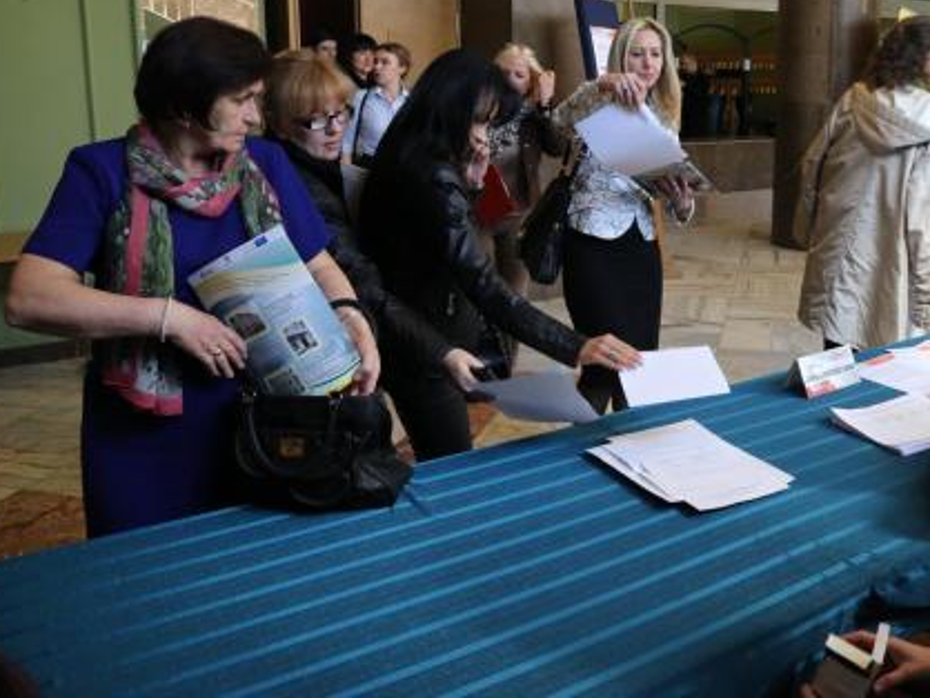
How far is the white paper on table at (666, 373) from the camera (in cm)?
214.3
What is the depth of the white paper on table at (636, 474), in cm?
178.6
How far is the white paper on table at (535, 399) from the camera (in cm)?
173.6
